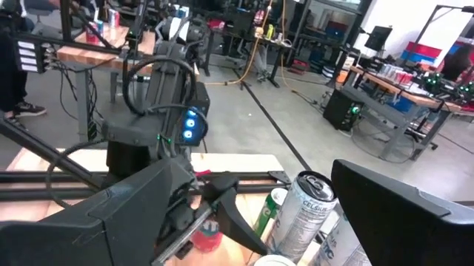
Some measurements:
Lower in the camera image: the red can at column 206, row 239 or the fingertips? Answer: The red can at column 206, row 239
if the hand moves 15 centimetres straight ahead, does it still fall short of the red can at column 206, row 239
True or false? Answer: True
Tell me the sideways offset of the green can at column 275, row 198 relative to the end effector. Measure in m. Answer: Right by 0.076 metres
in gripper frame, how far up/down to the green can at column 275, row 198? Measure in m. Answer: Down by 0.265 metres
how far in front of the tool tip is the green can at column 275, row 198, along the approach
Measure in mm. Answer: 339 millimetres
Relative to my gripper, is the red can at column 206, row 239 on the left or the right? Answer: Left
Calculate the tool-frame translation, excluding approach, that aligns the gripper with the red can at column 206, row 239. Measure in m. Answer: Left by 0.069 metres; down by 0.315 metres
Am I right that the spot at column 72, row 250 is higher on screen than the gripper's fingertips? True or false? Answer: False
